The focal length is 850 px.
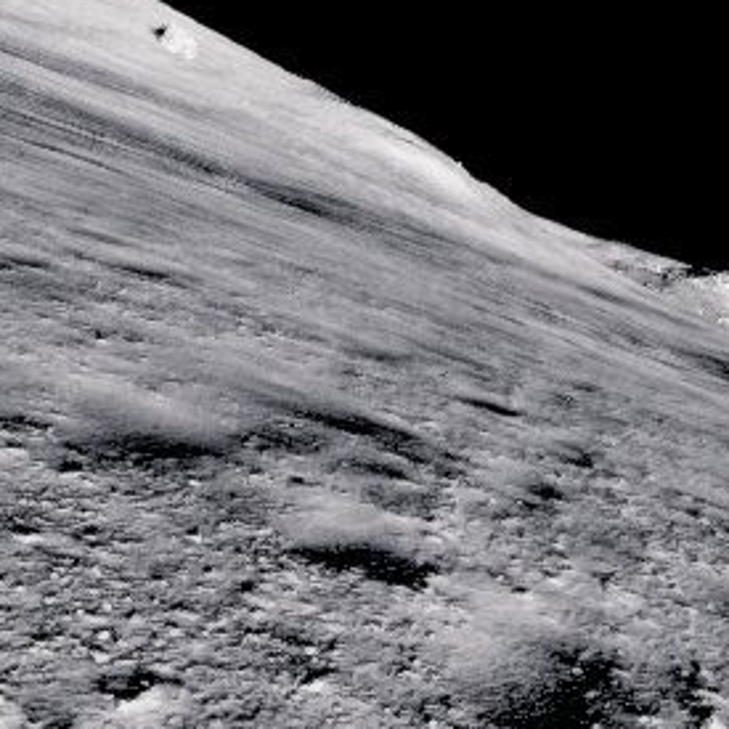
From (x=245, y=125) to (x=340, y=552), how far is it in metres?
57.5

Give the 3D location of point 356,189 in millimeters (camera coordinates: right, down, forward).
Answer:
(-247, -10058, 48744)

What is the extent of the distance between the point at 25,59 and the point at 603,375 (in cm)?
3564

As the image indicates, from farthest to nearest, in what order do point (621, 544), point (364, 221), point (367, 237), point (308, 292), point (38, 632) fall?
point (364, 221) > point (367, 237) > point (308, 292) > point (621, 544) > point (38, 632)

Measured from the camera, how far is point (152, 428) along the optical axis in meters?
4.31

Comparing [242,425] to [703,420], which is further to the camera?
[703,420]

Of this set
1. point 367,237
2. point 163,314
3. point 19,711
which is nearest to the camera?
point 19,711

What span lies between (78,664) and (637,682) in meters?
2.25

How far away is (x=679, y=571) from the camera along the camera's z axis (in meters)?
5.10

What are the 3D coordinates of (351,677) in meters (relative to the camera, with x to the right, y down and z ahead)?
(-0.03, 1.03, 2.84)

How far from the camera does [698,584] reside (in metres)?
4.99

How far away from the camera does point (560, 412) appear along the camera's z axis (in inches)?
342

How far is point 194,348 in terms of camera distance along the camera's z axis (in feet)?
19.5

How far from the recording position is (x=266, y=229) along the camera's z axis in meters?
14.8

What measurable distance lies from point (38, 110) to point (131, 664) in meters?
20.9

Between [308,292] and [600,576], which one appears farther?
[308,292]

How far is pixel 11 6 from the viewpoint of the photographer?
63.2m

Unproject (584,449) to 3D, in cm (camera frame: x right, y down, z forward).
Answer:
(198, 75, 741)

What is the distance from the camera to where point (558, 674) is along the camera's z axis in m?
3.33

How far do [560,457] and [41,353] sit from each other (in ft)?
13.1

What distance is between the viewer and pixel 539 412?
27.1 feet

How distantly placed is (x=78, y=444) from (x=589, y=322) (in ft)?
68.7

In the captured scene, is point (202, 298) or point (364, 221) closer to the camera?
point (202, 298)
